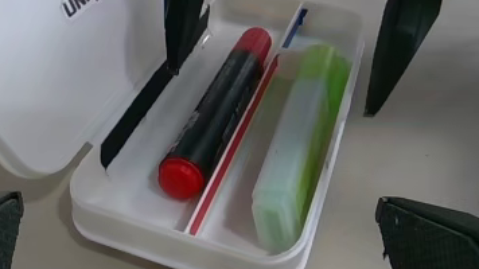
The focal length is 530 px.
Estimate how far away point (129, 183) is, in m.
0.211
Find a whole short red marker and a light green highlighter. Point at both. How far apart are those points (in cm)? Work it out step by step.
Whole short red marker: at (189, 163), depth ≈ 19.9 cm
Light green highlighter: at (288, 179), depth ≈ 18.3 cm
Gap in the image plane ≈ 3.4 cm
Depth gap = 19.9 - 18.3 = 1.6 cm
Straight-line distance = sqrt(gap in the image plane^2 + depth gap^2) = sqrt(3.4^2 + 1.6^2) = 3.8 cm
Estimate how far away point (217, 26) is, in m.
0.298
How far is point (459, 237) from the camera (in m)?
0.076
